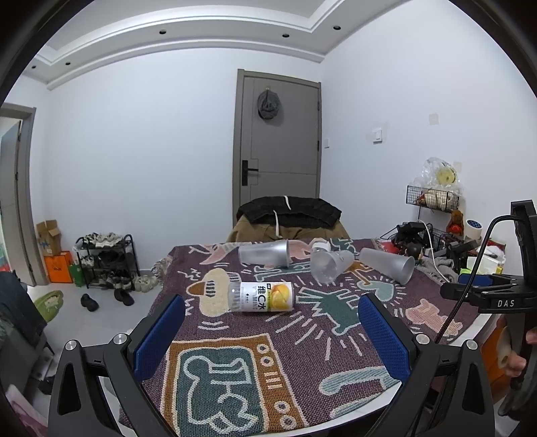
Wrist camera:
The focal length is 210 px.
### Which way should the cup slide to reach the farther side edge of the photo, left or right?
Left

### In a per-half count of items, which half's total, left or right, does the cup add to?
Right

